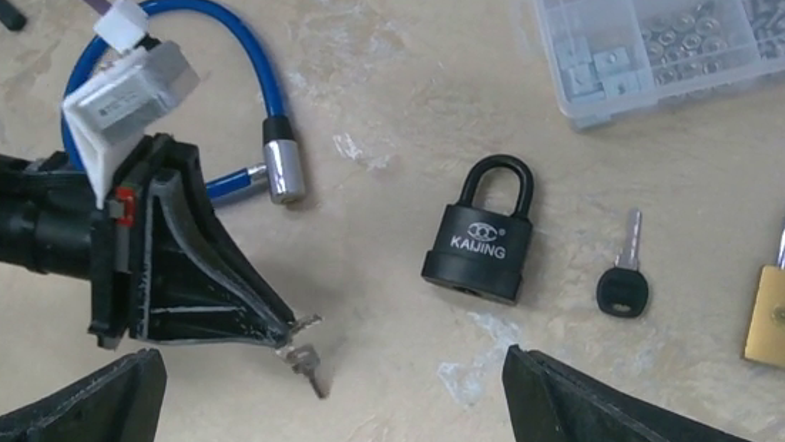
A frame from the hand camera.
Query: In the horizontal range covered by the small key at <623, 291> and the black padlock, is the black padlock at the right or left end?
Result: left
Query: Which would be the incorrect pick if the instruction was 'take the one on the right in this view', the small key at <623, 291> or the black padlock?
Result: the black padlock
